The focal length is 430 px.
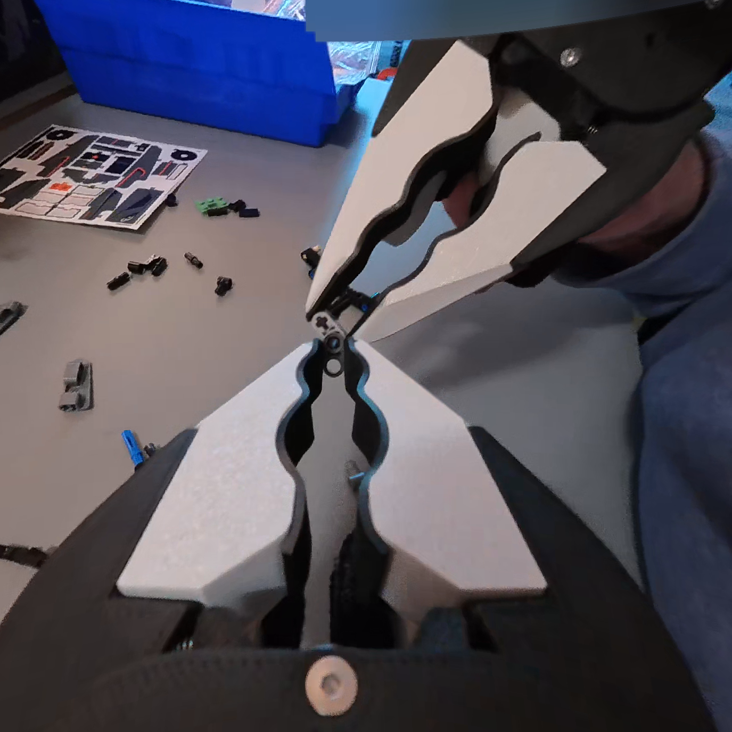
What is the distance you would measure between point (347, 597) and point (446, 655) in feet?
0.481

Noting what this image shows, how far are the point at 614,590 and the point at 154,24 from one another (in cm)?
51.2

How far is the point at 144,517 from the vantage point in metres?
0.070

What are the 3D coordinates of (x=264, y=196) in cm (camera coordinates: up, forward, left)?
(14.8, 37.9, 9.1)

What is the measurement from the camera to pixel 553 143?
14.8 cm

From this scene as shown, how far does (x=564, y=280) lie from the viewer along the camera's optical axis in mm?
291

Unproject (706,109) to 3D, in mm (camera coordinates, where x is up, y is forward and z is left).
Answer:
(77, 143, -102)

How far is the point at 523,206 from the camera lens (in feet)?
0.486

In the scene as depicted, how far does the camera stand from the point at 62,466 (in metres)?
0.200

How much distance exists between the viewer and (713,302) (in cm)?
25.0

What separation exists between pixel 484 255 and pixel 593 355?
0.623 feet

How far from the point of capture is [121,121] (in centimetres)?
43.8

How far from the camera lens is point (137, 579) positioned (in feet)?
0.198

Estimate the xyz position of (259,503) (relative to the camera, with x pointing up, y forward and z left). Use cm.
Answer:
(-2.5, 7.4, 1.9)

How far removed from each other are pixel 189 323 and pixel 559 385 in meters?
0.238

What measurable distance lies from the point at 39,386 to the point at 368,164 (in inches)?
8.42

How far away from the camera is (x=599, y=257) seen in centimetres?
27.5

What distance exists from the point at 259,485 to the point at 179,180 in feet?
1.248
